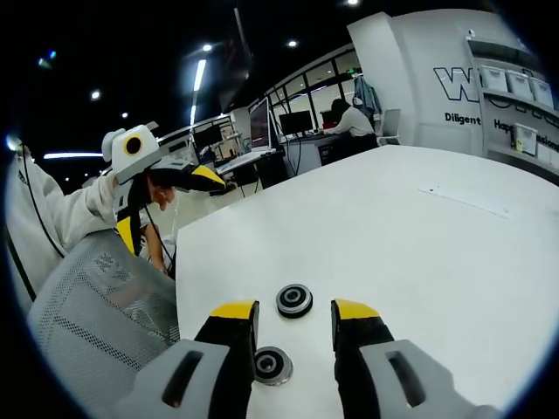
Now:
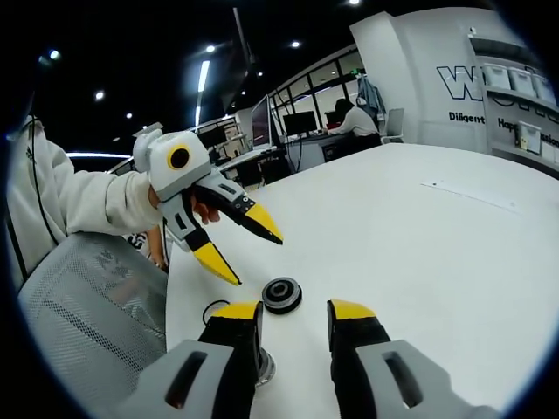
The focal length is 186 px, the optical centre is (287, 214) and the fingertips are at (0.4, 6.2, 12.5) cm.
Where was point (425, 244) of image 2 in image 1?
[422, 250]
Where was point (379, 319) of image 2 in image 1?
[382, 319]
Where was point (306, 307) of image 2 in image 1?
[317, 313]
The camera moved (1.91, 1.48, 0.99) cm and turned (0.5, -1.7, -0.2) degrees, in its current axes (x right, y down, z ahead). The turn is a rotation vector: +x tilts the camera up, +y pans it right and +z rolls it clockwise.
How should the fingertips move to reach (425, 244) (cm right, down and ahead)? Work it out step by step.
In image 1: (422, 250)
Lens distortion: too large to triangulate
Depth by eye ≈ 19.9 cm
Right of the camera ≈ 18.8 cm
Down from the camera ≈ 4.1 cm
From the fingertips = (right, down, depth) - fingertips = (18.8, 4.1, 19.9) - (0.4, 6.2, 12.5) = (18.4, -2.1, 7.4) cm
Between the fingers? no
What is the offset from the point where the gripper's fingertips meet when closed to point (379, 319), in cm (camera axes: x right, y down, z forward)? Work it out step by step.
In image 1: (382, 319)
Lens distortion: too large to triangulate
Depth by eye ≈ 13.9 cm
Right of the camera ≈ 8.6 cm
Down from the camera ≈ 9.8 cm
From the fingertips = (right, down, depth) - fingertips = (8.6, 9.8, 13.9) - (0.4, 6.2, 12.5) = (8.2, 3.6, 1.4) cm
Between the fingers? no
